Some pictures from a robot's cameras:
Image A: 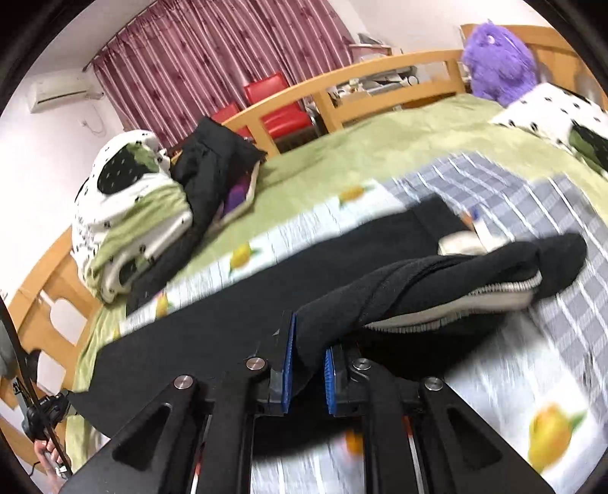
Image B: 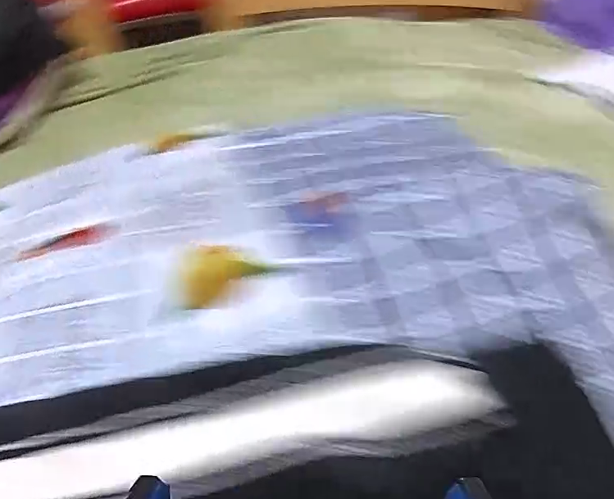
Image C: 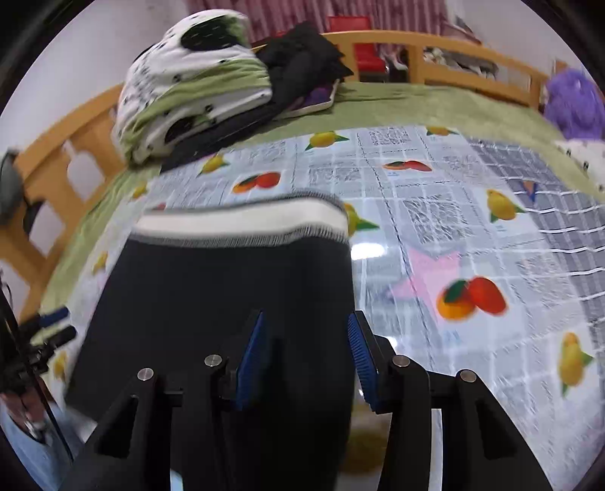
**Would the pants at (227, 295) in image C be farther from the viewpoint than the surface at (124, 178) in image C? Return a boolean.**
False

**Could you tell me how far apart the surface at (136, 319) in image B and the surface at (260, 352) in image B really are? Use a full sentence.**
distance from the surface at (136, 319) in image B to the surface at (260, 352) in image B is roughly 9.1 centimetres

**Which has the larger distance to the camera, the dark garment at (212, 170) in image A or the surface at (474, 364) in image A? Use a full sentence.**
Seen from the camera, of the dark garment at (212, 170) in image A and the surface at (474, 364) in image A the further one is the dark garment at (212, 170) in image A.

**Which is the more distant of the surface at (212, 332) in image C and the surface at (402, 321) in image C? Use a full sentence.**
Comparing the surface at (212, 332) in image C with the surface at (402, 321) in image C, the object at greater depth is the surface at (402, 321) in image C.

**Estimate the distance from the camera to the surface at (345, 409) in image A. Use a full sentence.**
The camera is separated from the surface at (345, 409) in image A by 6.1 centimetres.

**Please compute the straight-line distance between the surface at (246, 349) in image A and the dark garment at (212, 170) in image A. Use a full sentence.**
A straight line from the surface at (246, 349) in image A to the dark garment at (212, 170) in image A would be 50.3 centimetres long.

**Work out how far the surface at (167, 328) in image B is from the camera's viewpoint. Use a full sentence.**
Relative to the camera, the surface at (167, 328) in image B sits at a depth of 30.2 centimetres.

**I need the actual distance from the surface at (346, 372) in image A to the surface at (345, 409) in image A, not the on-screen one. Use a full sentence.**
Between the surface at (346, 372) in image A and the surface at (345, 409) in image A, the distance is 1.4 centimetres.

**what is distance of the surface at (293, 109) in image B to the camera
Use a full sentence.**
The camera is separated from the surface at (293, 109) in image B by 59.6 centimetres.

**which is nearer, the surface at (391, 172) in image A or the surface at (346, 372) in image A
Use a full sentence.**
Comparing the surface at (391, 172) in image A with the surface at (346, 372) in image A, the nearer to the camera is the surface at (346, 372) in image A.

